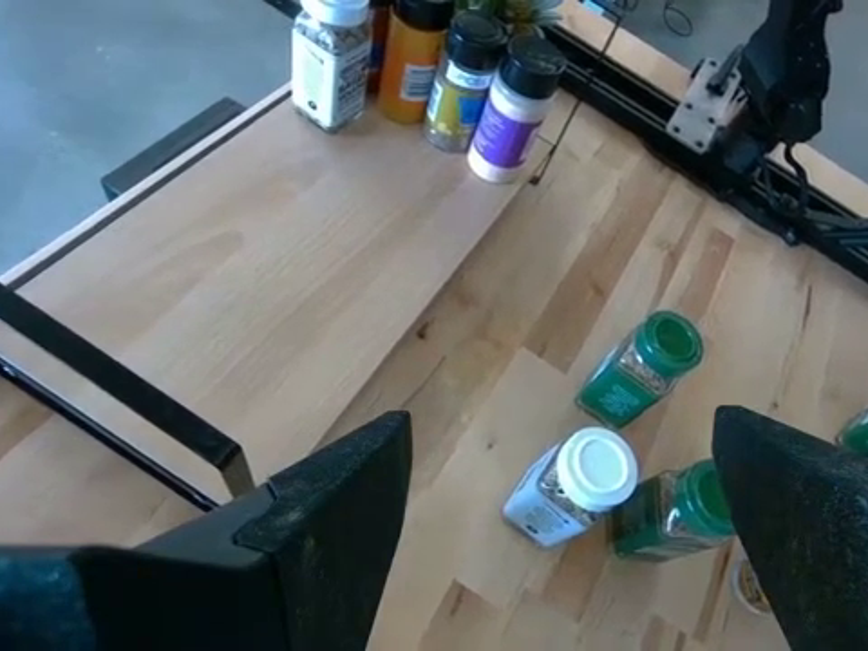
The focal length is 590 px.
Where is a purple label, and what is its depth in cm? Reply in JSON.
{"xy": [505, 136], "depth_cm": 45.2}
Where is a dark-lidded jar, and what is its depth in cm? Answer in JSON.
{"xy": [657, 353], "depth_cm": 38.1}
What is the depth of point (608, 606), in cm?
39.8
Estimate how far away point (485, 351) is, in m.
0.467
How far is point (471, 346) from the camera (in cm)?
46.5
